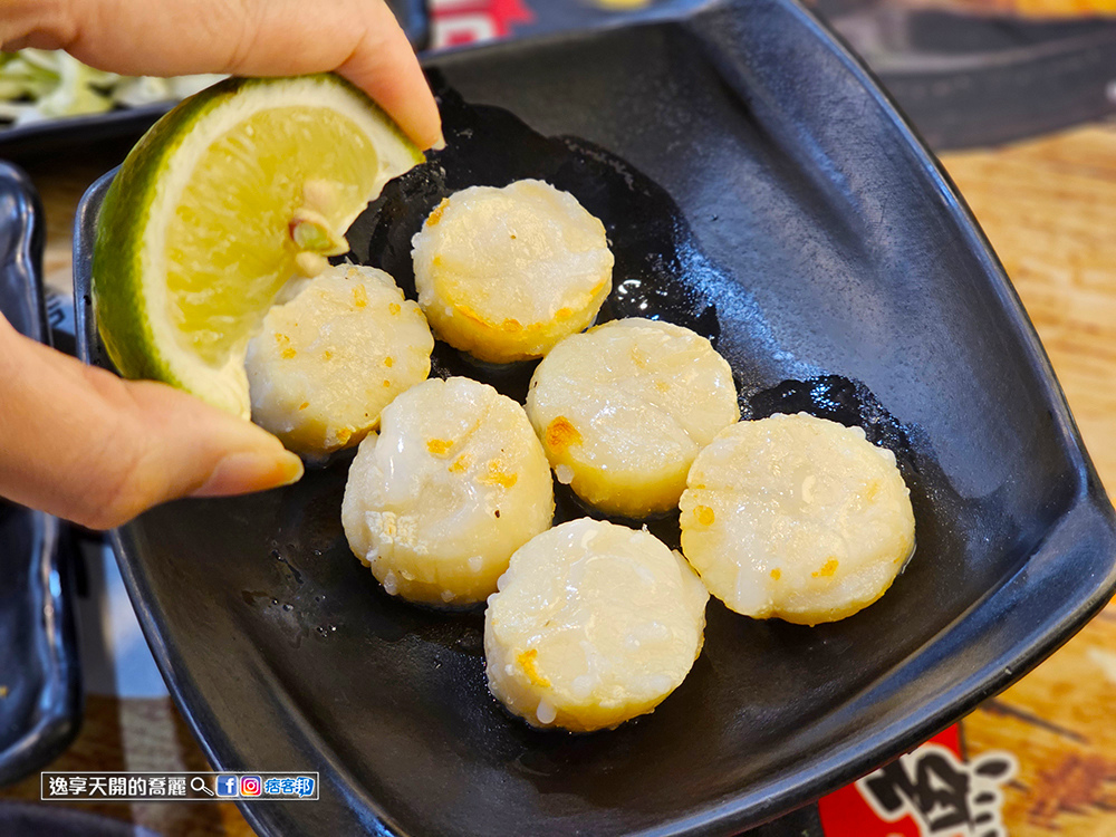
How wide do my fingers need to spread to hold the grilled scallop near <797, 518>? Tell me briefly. Roughly 30 mm.
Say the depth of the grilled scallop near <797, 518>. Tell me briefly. 183 mm or so.
